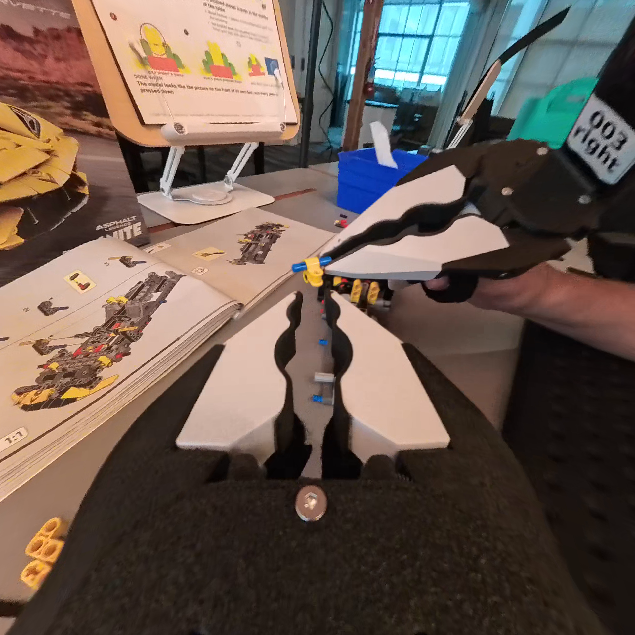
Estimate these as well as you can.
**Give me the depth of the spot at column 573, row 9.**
Approximately 451.0 cm.

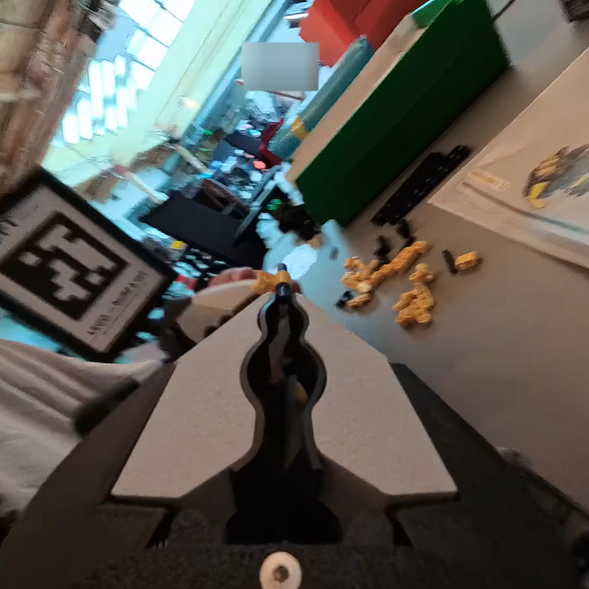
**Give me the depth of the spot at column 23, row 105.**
Approximately 452.1 cm.

